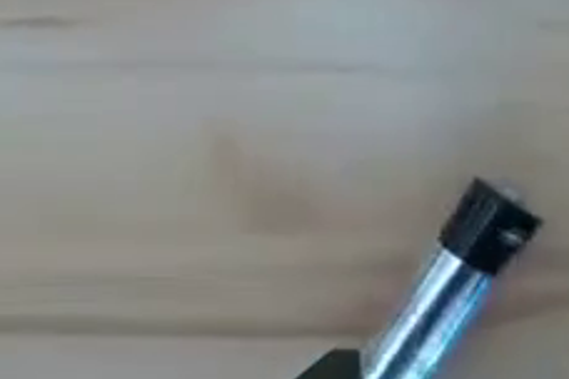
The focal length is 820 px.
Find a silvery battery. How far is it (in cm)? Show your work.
Position in the image: (435, 310)
Edges: (410, 295), (463, 332)
Apparent size = √((463 - 410)² + (332 - 295)²) = 65 px
Real size ≈ 1.2 cm
Distance = focal length · real size / apparent size = 820 · 1.2 / 65 = 15.1 cm
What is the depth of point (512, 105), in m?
0.144
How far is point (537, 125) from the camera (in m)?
0.144
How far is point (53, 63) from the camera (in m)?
0.160
